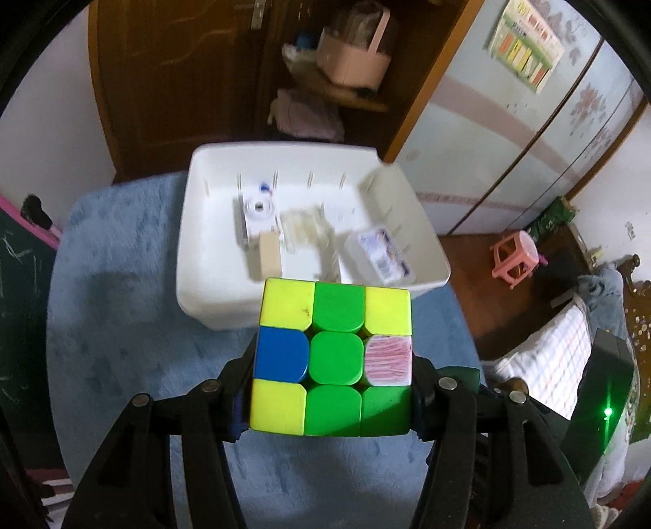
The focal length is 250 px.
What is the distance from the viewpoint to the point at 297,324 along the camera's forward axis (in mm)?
84

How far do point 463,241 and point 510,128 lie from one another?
3.039ft

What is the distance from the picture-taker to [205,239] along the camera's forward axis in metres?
0.321

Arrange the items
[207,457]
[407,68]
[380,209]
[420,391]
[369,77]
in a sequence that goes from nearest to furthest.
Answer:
[207,457], [420,391], [380,209], [407,68], [369,77]

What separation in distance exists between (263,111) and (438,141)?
2.747 ft

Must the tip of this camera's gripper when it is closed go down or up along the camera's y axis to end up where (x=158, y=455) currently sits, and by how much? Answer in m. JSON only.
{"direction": "down", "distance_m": 0.021}

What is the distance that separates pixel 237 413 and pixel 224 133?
1384 millimetres

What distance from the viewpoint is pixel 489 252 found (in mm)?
1565

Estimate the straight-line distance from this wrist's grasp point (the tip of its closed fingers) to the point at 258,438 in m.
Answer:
0.191

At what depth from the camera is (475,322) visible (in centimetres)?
122.7

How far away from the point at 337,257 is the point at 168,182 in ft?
1.036

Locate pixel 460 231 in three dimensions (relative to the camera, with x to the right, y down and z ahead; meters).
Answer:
(0.890, -0.268, 1.477)

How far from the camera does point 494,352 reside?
1.175m

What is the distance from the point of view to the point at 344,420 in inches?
2.89

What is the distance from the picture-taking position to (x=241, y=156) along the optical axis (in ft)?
1.059

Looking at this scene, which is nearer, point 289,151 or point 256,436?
point 256,436

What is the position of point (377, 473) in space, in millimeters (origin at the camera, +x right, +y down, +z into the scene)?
(64, 249, 231)

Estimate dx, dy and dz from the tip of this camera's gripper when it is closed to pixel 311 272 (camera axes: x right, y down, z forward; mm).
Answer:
(-19, -33, 210)

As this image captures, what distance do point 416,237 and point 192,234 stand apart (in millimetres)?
302

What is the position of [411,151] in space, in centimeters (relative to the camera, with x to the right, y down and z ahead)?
(30.0, -41.9, 76.7)

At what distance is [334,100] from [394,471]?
0.825m

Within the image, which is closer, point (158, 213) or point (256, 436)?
point (256, 436)

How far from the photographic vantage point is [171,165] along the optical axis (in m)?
1.139

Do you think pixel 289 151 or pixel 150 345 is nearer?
pixel 150 345

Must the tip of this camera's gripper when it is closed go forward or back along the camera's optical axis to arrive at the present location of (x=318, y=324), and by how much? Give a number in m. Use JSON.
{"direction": "back", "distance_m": 0.046}

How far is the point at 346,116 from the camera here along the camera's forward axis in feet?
2.931

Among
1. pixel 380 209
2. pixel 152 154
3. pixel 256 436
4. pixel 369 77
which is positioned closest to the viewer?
pixel 256 436
